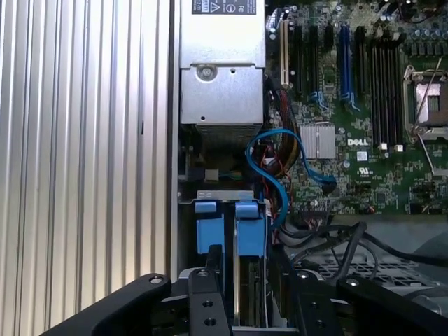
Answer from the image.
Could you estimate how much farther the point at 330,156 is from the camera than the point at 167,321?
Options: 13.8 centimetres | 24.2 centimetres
24.2 centimetres
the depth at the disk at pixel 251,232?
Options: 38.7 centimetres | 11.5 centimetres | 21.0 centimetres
21.0 centimetres
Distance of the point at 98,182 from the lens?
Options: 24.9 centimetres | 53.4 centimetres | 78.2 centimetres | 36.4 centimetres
36.4 centimetres
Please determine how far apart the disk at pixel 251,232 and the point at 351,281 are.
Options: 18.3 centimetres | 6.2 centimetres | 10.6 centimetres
10.6 centimetres
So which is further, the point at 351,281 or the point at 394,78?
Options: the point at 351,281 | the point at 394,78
the point at 394,78
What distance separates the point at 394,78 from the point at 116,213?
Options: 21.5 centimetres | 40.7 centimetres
40.7 centimetres
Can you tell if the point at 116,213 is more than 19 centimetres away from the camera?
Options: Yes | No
Yes
